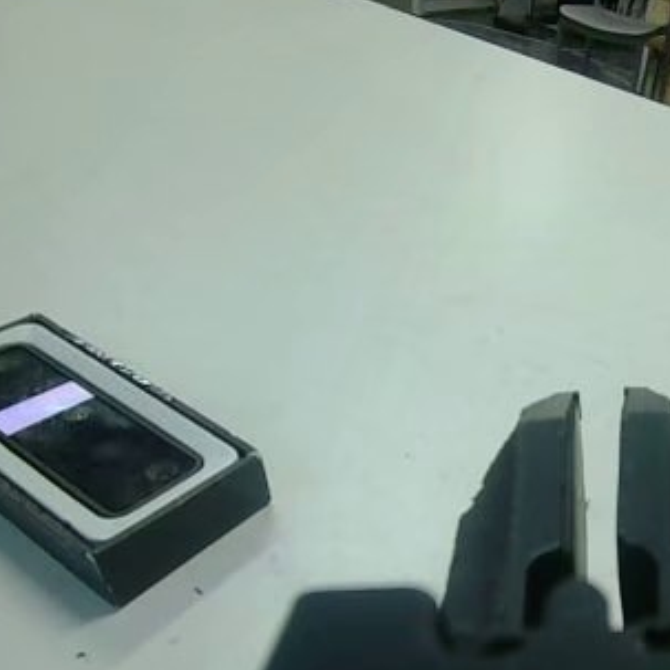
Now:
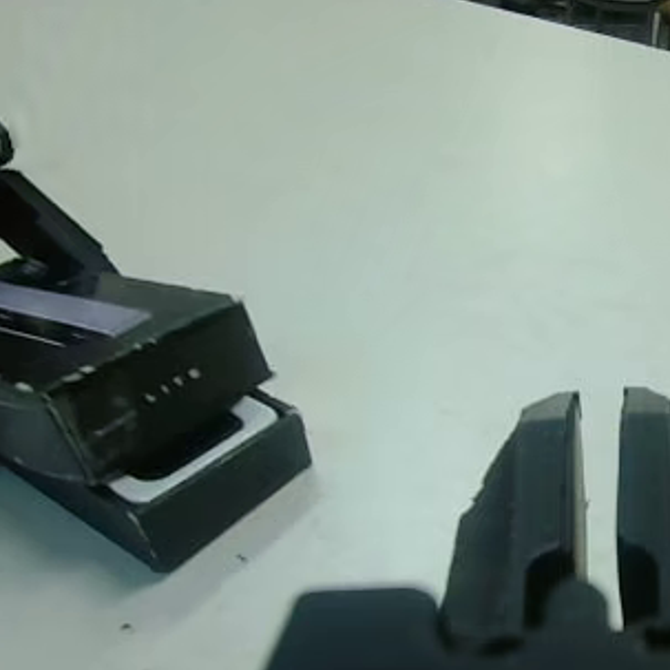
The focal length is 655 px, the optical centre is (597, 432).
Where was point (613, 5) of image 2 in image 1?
[604, 36]
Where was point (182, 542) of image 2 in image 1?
[136, 578]
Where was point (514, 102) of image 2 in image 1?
[496, 141]
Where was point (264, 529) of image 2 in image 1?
[220, 564]
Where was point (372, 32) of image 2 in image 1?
[362, 56]
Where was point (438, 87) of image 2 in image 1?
[423, 119]
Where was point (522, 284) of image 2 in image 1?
[491, 328]
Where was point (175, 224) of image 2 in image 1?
[151, 244]
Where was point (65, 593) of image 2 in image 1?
[20, 620]
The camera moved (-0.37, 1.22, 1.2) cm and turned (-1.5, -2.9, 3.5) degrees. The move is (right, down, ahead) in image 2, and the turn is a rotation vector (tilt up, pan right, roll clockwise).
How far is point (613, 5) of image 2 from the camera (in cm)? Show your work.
Match in image 1: (604, 36)
Lens distortion: small
Without the rotation = (604, 36) rotated by (1.5, 2.9, -3.5) degrees = (612, 11)
Shift in y = 11 - 5 = 6 px, too small to triangulate
Depth: about 214.5 cm
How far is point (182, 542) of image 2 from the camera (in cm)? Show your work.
Match in image 1: (136, 578)
Lens distortion: small
Without the rotation = (136, 578) rotated by (1.5, 2.9, -3.5) degrees = (195, 581)
Shift in y = 581 - 542 = 39 px
Pixels from centre = 581 - 432 = 149 px
Depth = (focal length * move down - pixels from centre * move ahead) / shift = (655 * 1.22 - 149 * 1.2) / 39 = (799.1 - 178.8) / 39 = 620.3 / 39 = 15.9 cm
